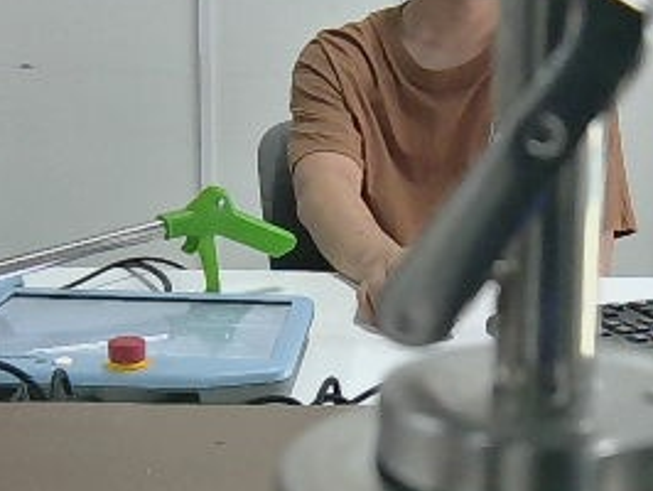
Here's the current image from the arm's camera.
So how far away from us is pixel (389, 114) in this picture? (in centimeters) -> 158.2 cm
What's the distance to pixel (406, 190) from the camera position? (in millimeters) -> 1583 mm
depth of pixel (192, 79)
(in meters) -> 2.472 m
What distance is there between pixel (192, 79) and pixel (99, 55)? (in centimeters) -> 19.5 cm
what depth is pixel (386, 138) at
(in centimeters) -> 158.2 cm
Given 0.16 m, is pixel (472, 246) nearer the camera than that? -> No
